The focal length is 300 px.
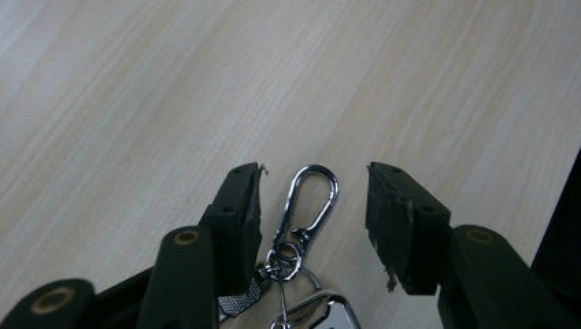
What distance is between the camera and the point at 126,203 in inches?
5.33

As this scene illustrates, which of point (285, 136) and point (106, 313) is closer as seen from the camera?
point (106, 313)

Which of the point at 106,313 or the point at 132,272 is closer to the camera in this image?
the point at 106,313

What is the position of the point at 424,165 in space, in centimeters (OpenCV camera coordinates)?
(6.4, 0.0, 14.3)

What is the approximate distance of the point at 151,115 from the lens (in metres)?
0.144

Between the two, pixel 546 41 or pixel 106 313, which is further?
pixel 546 41

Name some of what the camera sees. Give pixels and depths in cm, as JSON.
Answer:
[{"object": "silver carabiner clip", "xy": [311, 200], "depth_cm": 13.8}, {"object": "shiny key fob", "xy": [324, 311], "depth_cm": 12.3}]

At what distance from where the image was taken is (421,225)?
7.0cm

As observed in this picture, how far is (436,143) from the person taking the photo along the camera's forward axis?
0.145 metres

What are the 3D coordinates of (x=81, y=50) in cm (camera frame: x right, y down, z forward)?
(-10.6, -5.8, 15.0)

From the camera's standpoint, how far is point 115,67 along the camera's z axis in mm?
148

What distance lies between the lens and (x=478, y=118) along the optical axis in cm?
14.8

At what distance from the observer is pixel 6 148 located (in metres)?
0.139

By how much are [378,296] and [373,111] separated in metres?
0.086

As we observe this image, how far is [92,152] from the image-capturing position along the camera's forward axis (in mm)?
140

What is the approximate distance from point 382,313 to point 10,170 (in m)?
0.182

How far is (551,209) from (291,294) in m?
0.129

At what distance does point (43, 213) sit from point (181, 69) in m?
0.092
